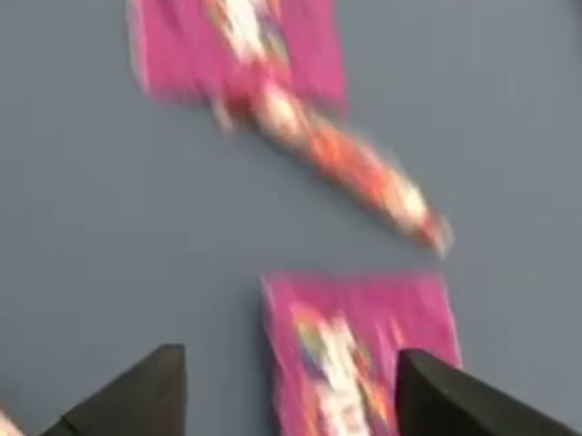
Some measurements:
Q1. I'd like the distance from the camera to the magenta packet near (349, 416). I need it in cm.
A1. The depth is 18.3 cm.

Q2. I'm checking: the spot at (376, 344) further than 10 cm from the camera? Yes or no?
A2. Yes.

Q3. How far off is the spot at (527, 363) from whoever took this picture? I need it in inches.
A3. It's about 8.9 in away.

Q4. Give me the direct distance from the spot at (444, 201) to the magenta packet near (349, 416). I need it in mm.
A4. The distance is about 87 mm.

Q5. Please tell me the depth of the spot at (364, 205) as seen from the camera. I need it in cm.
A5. About 21.1 cm from the camera.

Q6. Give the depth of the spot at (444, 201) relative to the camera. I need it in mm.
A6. I'd estimate 227 mm.

